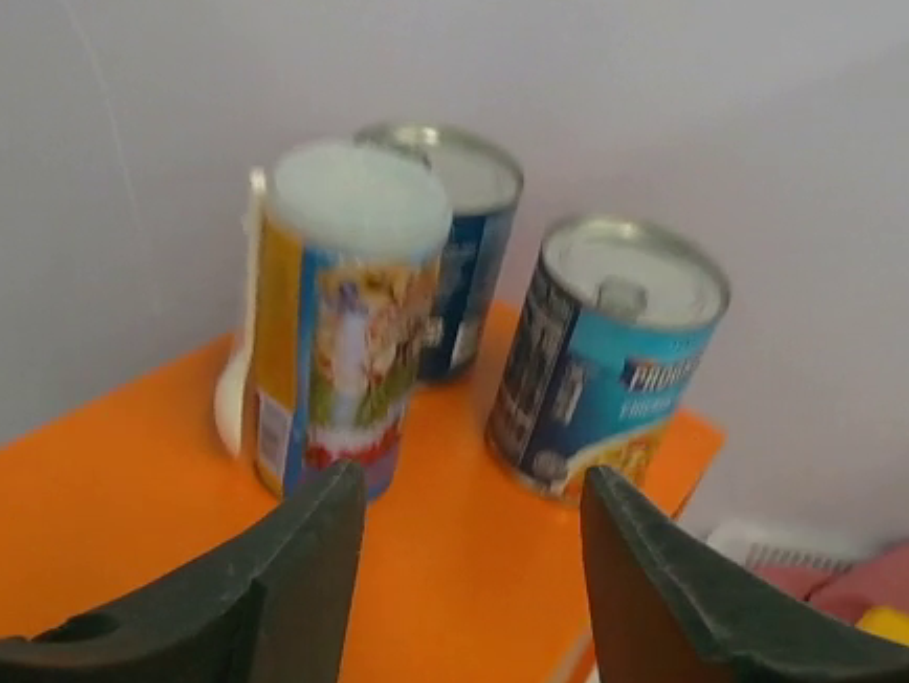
1. To reach the pale-lidded can seen at 348,221, does the colourful can seen at 625,304 need to go left or right, judging by the image?
left
2. Is the colourful can seen at 625,304 narrow enough relative to a 97 mm gripper opening? True or false?
True
